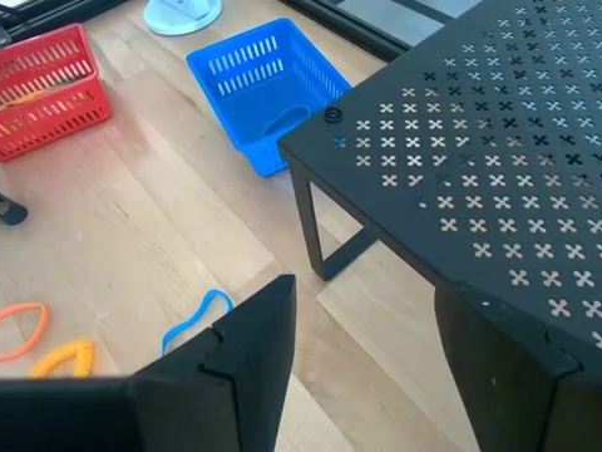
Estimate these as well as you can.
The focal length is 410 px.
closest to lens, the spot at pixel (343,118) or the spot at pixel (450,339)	spot at pixel (450,339)
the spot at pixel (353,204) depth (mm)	170
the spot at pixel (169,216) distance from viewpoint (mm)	377
